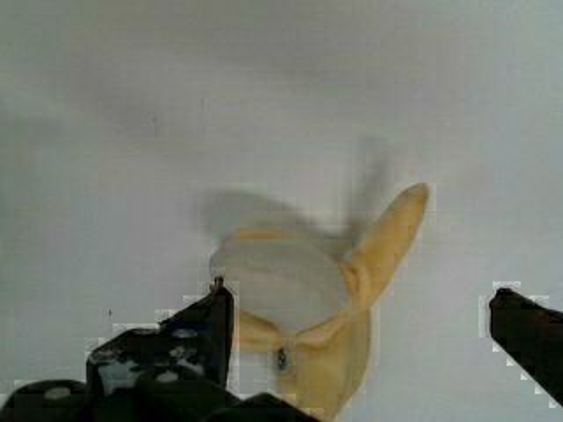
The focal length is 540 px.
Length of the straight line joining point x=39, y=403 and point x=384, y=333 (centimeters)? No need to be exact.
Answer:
~17 centimeters
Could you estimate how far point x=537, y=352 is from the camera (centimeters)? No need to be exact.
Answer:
Around 15 centimeters.
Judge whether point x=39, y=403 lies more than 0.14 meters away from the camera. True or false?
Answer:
false
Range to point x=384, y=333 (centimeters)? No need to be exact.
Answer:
About 24 centimeters from the camera.
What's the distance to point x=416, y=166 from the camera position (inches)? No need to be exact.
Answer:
Somewhere near 10 inches.
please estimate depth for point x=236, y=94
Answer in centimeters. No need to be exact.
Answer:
Around 25 centimeters.
